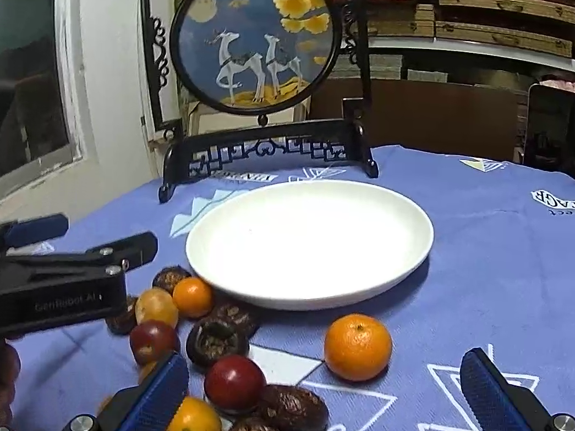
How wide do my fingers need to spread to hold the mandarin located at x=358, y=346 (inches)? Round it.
2
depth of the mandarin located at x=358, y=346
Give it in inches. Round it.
8
